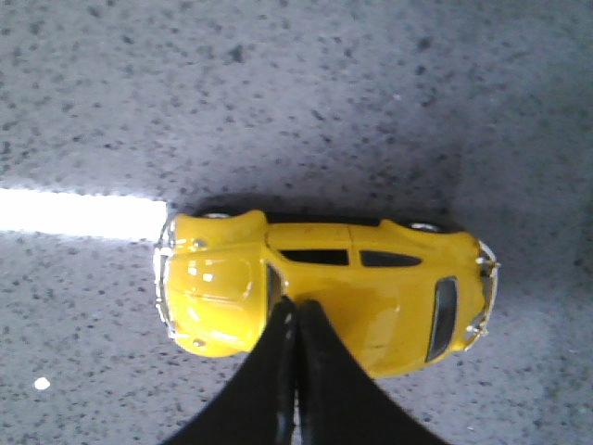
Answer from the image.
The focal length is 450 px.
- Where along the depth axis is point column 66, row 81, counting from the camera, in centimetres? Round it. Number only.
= 15
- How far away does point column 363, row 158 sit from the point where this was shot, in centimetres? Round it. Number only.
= 16
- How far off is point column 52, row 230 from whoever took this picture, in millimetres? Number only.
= 159
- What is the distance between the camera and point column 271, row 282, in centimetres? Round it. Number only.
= 13
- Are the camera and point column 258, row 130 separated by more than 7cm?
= Yep
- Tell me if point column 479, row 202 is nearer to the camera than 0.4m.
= Yep
